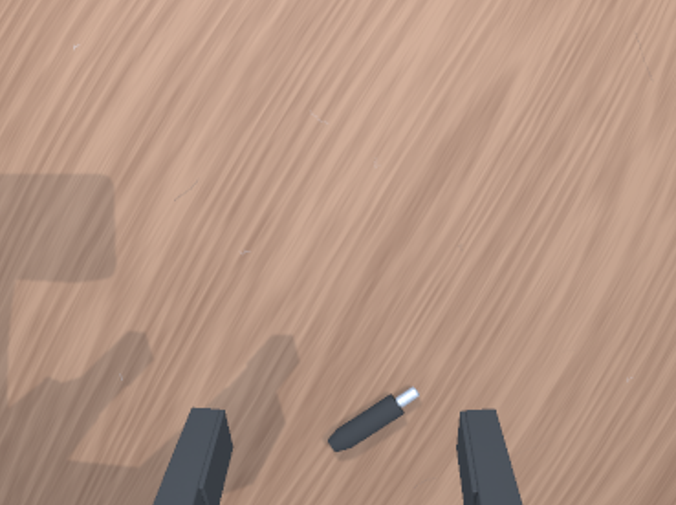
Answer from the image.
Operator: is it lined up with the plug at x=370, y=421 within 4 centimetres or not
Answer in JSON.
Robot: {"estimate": false}
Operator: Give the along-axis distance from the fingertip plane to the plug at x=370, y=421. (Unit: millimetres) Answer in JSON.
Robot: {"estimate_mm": 96}
